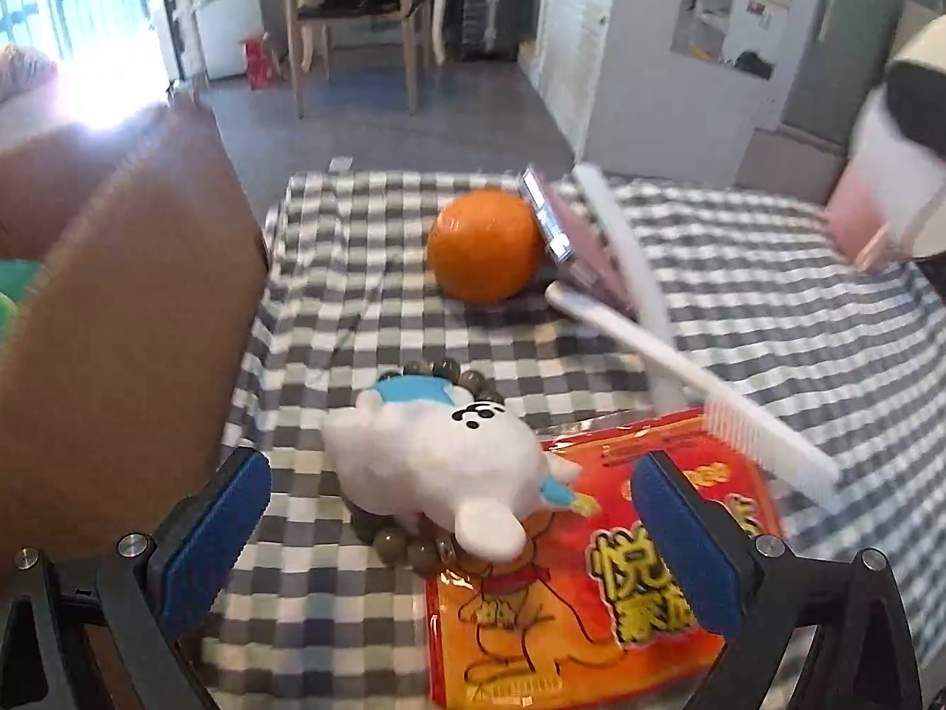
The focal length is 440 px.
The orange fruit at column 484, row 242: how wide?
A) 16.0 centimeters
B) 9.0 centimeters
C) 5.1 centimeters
C
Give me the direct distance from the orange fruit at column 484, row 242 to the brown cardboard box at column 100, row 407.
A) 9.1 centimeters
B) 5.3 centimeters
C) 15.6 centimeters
C
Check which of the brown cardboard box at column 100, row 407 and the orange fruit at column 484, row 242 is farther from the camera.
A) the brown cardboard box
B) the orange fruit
B
